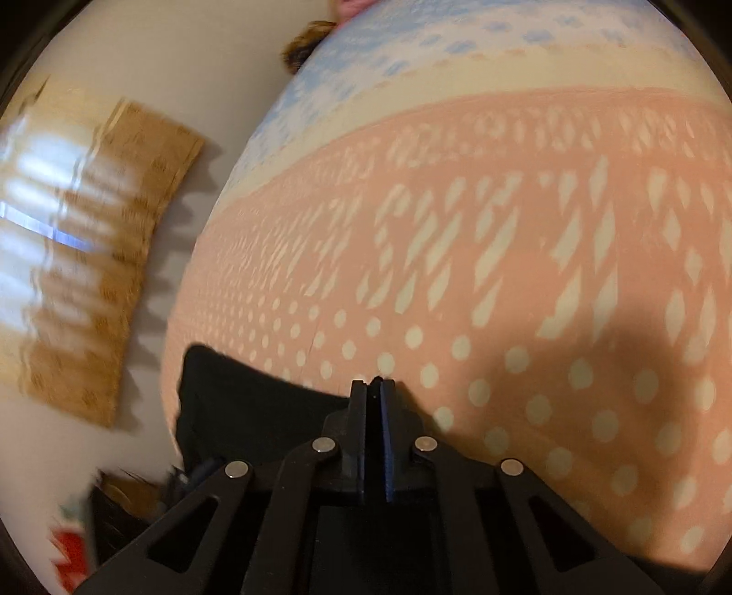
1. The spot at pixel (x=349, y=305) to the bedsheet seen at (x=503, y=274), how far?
9.4 cm
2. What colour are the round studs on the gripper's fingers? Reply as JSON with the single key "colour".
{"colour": "silver"}
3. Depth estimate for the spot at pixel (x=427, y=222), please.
15.2 cm
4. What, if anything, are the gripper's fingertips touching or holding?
The gripper's fingertips are closed on a piece of black fabric.
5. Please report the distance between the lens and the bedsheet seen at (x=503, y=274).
11.5 cm
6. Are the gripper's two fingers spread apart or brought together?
Brought together
